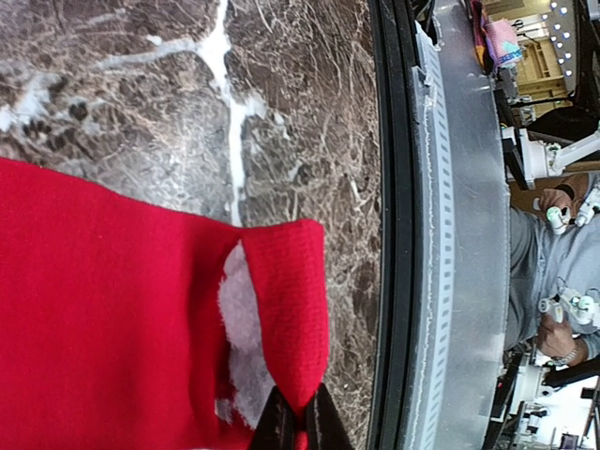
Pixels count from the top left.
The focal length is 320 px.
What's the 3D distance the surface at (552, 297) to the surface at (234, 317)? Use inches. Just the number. 36.3
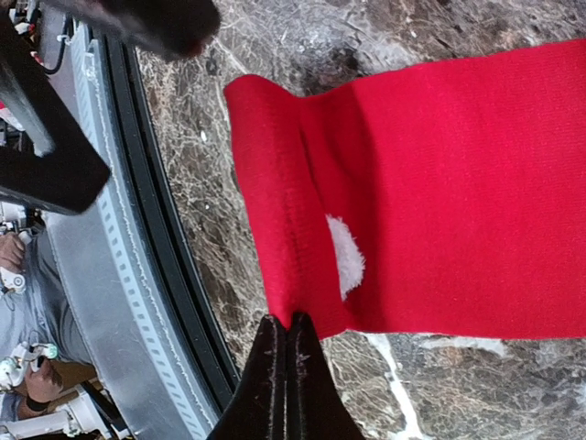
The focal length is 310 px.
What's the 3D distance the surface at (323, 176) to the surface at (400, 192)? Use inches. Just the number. 0.9
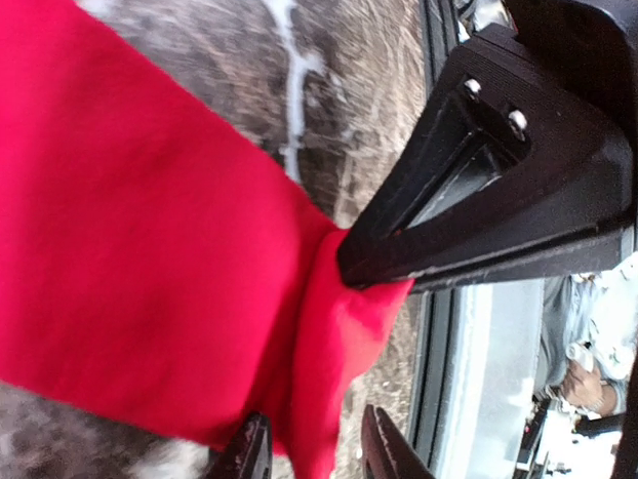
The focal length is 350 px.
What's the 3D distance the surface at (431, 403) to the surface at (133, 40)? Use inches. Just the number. 8.7
